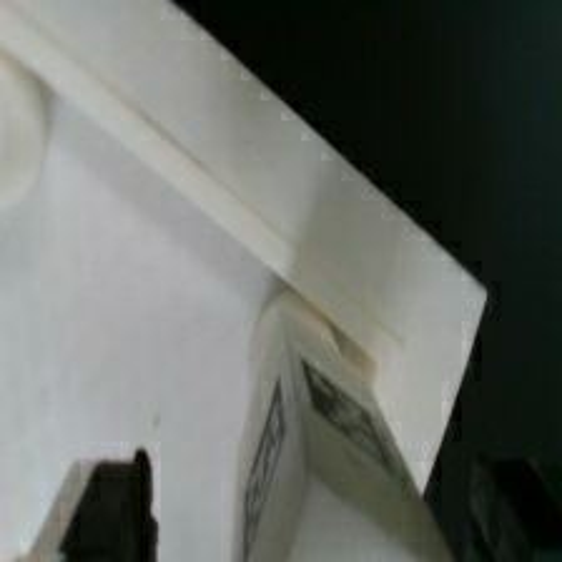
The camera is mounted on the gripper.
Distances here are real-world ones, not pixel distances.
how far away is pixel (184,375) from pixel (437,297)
9.2cm

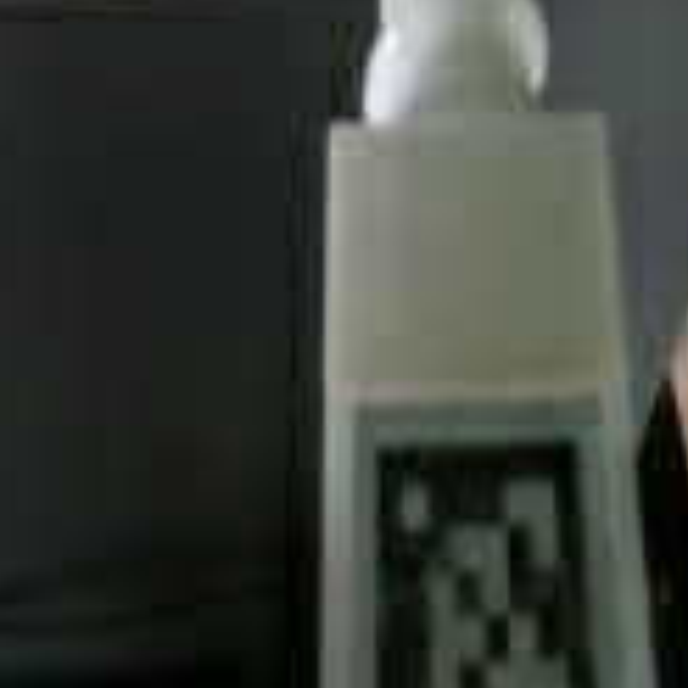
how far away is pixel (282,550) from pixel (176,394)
9.8cm

